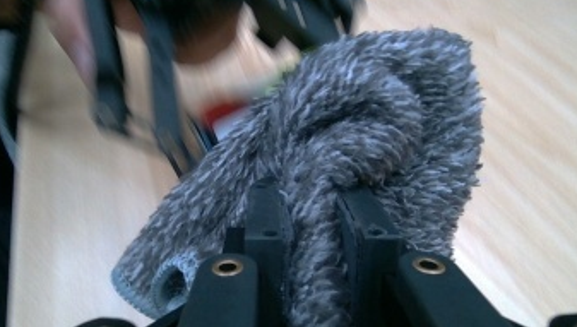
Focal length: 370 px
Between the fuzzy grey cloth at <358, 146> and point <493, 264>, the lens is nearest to the fuzzy grey cloth at <358, 146>.
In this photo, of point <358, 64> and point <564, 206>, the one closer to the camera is point <358, 64>.
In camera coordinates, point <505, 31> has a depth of 38.3 centimetres.
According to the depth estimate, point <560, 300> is 20.4 centimetres from the camera.
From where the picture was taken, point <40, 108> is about 27.6 centimetres away.
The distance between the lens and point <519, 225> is 23.4 centimetres.
